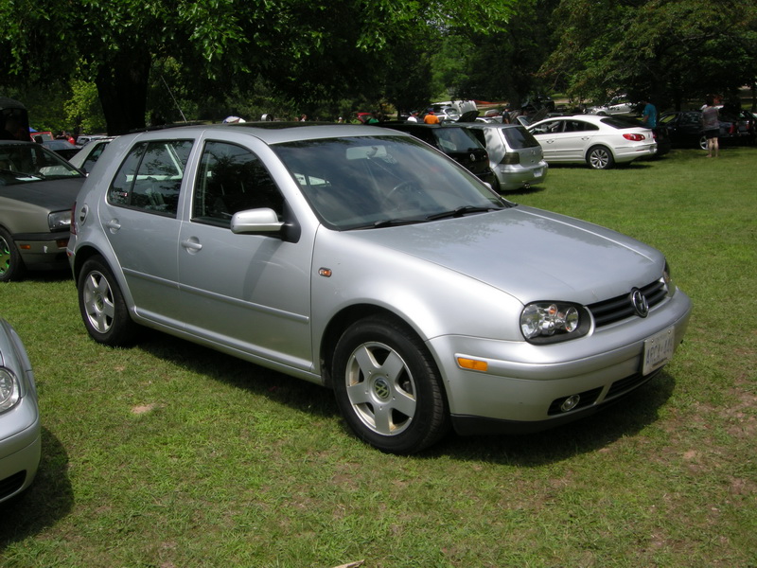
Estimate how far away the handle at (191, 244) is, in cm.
422.4
